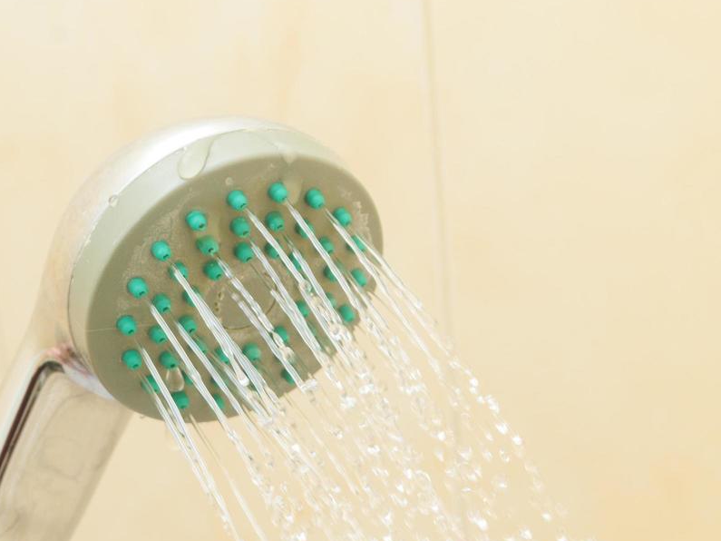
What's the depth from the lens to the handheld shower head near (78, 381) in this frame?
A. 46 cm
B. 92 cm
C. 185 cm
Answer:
A
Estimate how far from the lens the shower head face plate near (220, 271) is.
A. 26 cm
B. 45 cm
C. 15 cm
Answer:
B
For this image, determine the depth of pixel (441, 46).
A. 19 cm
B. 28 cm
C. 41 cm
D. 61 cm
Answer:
D
